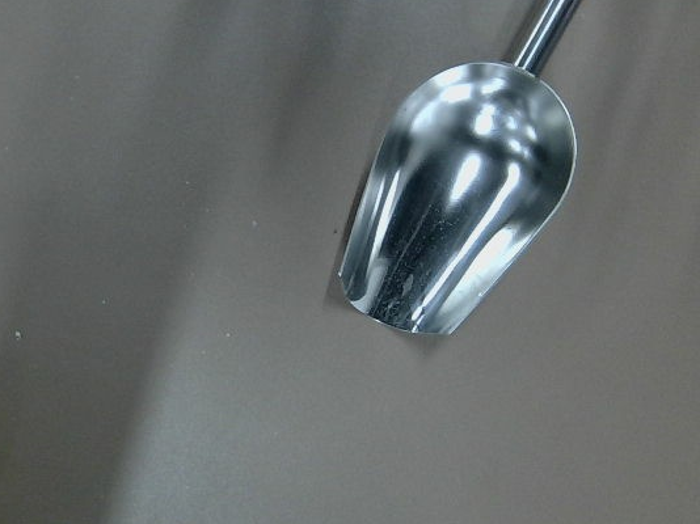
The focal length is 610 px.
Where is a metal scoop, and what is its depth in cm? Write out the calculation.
Location: (471, 172)
Edge pixels: (420, 86), (573, 162)
Span in pixels = √((573 - 420)² + (162 - 86)²) = 171 px
True span ≈ 8.6 cm
Distance = focal length · true span / span in pixels = 610 · 8.6 / 171 = 30.7 cm
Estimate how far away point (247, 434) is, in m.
0.339
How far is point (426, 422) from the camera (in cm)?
34.6
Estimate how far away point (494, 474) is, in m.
0.348
